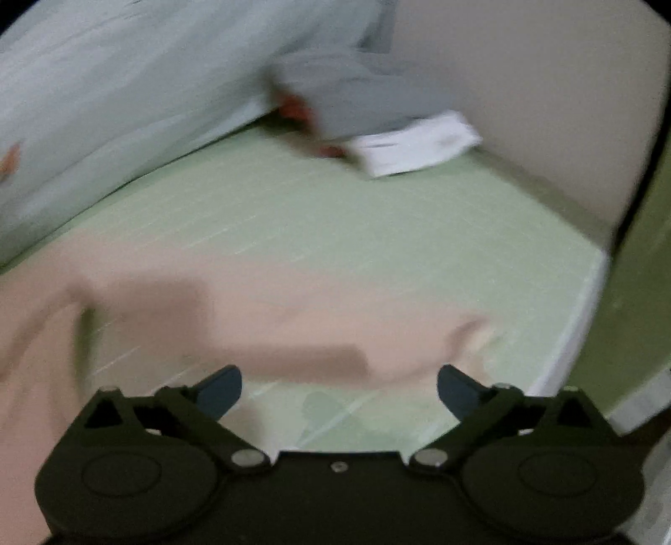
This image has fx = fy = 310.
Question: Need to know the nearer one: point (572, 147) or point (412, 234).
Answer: Looks like point (412, 234).

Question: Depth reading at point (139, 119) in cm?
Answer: Looks like 34.2 cm.

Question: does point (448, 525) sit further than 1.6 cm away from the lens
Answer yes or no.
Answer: Yes

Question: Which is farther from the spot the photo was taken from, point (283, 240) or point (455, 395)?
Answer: Probably point (283, 240).

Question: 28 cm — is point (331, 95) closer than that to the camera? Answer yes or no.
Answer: No

